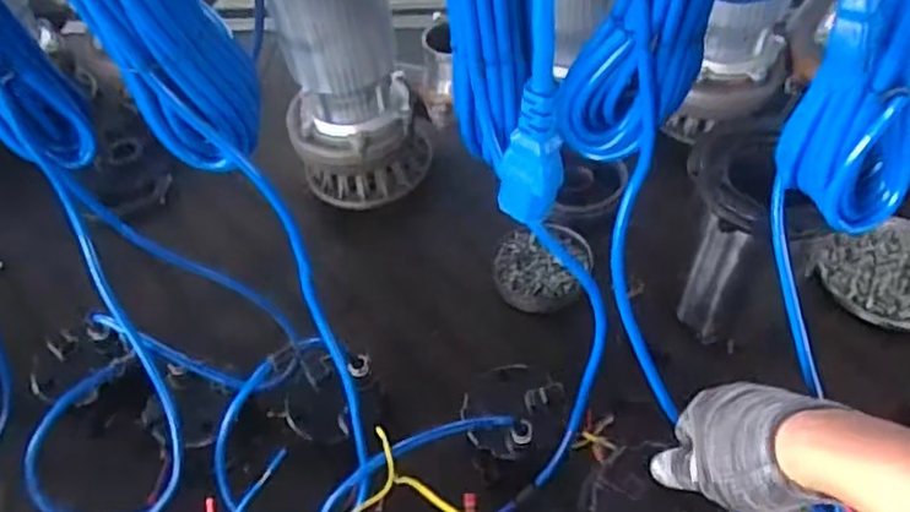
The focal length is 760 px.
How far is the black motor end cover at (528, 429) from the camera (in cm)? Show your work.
Opposite edges: (511, 364), (511, 477)
Actual size ≈ 10.1 cm
Size in the image = 477 - 364 = 113 px
Depth = focal length * actual size / size in the image = 760 * 10.1 / 113 = 67.9 cm
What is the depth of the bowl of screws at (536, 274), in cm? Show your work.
Opposite edges: (491, 267), (593, 267)
Actual size ≈ 11.0 cm
Size in the image = 593 - 491 = 102 px
Depth = focal length * actual size / size in the image = 760 * 11.0 / 102 = 82.0 cm
